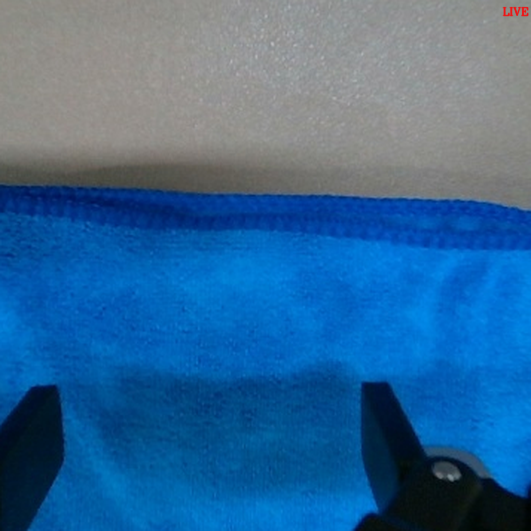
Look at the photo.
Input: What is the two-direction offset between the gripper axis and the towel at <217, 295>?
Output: Right by 2 mm, up by 32 mm
